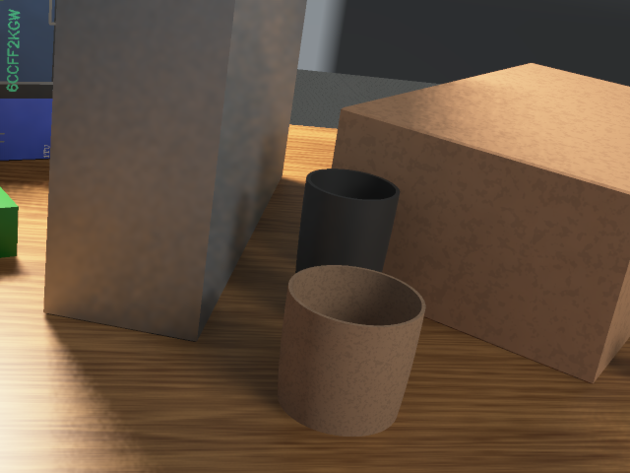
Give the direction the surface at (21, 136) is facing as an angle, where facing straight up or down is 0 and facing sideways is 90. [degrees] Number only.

90

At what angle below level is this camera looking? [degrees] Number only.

21

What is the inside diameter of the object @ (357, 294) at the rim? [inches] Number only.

1.6

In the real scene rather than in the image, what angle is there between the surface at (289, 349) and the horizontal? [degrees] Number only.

88

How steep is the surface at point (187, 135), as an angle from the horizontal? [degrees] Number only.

90

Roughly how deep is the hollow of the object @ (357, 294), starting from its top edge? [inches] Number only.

1.2

